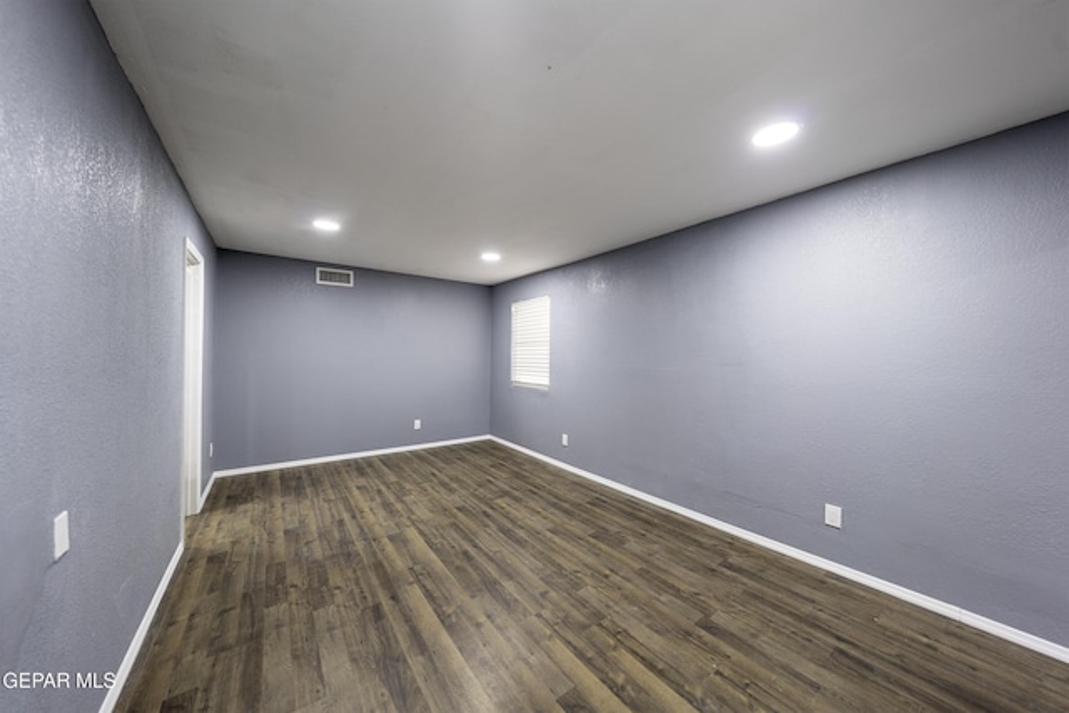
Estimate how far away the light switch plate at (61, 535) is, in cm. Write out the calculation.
Endpoints: (61, 511), (61, 557)
Actual size: about 12.9 cm
Apparent size = 557 - 511 = 46 px
Focal length: about 390 px
Depth = focal length * actual size / apparent size = 390 * 12.9 / 46 = 109.4 cm
